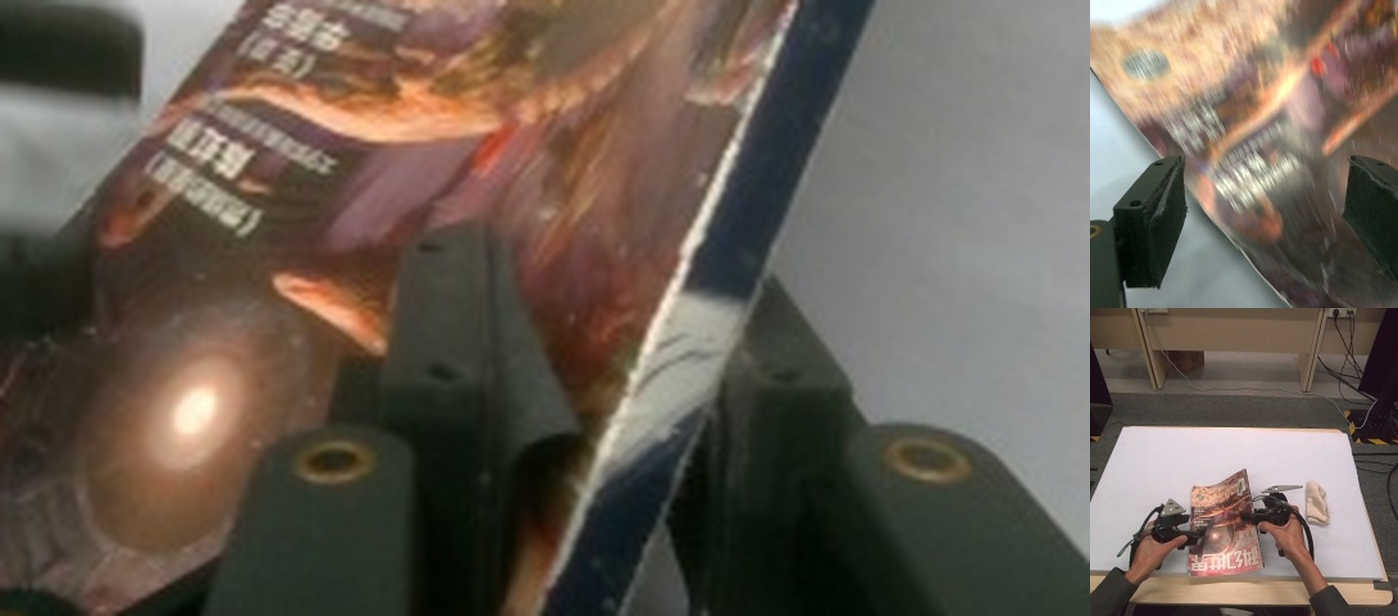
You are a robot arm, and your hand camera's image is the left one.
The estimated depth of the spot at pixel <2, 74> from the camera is 8.0 inches.
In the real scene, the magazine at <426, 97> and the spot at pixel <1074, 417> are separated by 4.6 inches, point to point.
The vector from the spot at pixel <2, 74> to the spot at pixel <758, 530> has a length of 7.7 inches.
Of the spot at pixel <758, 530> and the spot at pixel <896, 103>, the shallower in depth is the spot at pixel <758, 530>.
